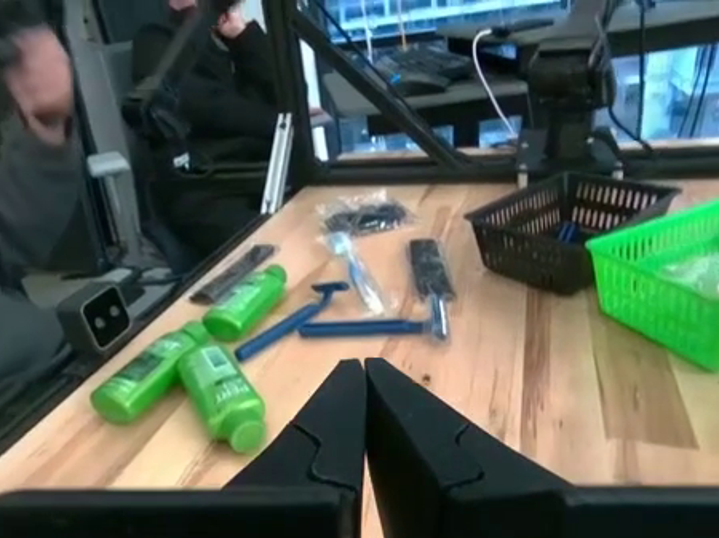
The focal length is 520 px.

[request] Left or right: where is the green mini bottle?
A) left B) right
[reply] A
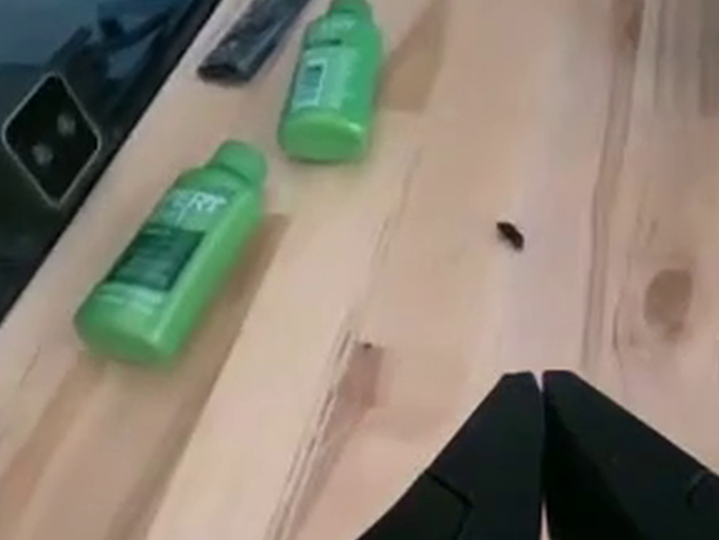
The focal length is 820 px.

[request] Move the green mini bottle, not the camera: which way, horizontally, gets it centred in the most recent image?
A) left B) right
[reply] B
